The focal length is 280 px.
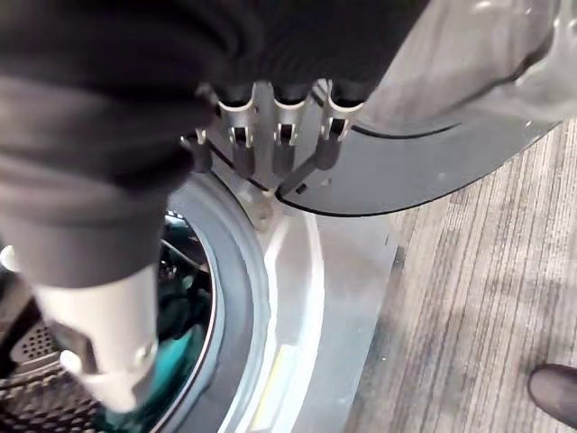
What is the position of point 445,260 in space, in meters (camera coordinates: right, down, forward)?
(0.318, 0.053, 0.552)

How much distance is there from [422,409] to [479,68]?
1.819ft

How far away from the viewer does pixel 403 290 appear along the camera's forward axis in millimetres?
534

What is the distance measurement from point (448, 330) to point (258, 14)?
60.2 cm

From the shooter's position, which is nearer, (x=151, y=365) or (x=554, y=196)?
(x=151, y=365)

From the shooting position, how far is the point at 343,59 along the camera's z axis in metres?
0.067

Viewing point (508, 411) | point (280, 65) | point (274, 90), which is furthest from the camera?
point (508, 411)

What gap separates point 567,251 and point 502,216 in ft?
0.427

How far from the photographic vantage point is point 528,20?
9.5 centimetres

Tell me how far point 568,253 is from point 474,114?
64.5 cm

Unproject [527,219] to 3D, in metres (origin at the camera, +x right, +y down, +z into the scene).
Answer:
(0.489, -0.027, 0.564)

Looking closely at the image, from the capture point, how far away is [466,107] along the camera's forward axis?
113 mm

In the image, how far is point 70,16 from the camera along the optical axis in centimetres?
3.6

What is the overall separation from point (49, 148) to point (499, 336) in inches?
26.49

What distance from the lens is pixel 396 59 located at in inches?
5.70

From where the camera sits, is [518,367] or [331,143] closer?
[331,143]

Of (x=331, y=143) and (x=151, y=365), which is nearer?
(x=151, y=365)

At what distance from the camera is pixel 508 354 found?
1.670 ft

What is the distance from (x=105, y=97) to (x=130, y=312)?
4.2 cm

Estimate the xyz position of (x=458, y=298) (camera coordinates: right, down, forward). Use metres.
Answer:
(0.330, 0.122, 0.532)

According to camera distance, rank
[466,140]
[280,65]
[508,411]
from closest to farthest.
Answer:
[280,65], [466,140], [508,411]

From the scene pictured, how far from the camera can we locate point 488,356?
50.8cm

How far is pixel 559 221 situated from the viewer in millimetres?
554
